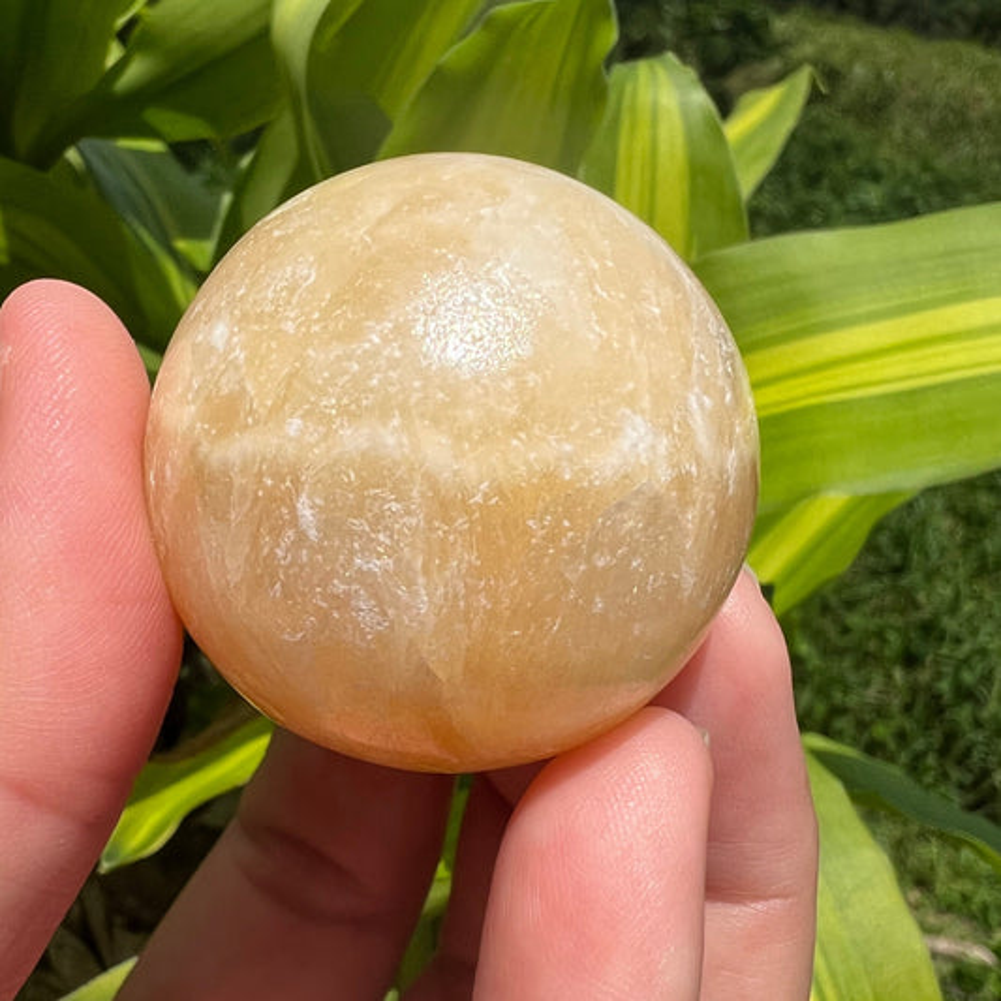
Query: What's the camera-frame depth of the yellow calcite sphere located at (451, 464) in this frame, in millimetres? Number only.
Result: 184
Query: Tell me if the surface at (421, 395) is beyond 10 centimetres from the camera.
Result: yes
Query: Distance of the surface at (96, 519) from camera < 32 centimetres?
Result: yes
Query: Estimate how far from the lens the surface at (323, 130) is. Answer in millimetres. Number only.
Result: 267
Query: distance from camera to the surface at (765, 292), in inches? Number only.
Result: 10.7
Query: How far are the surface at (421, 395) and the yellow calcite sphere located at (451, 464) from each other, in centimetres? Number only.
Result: 0.7
